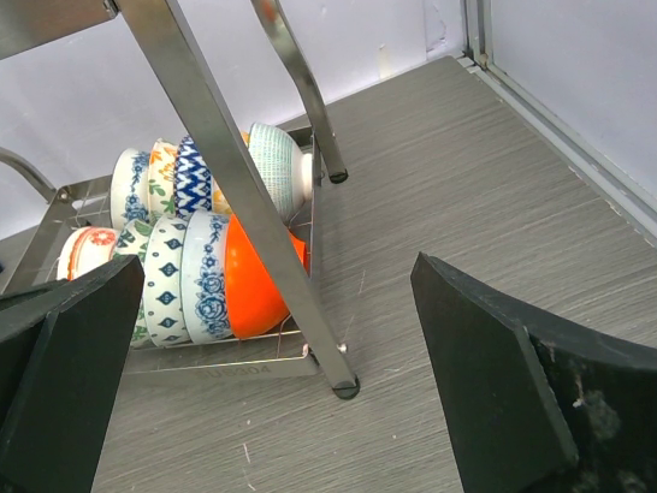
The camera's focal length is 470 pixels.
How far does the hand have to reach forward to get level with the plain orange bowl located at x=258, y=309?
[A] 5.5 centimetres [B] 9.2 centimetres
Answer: B
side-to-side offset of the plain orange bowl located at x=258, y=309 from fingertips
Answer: 1.6 centimetres left
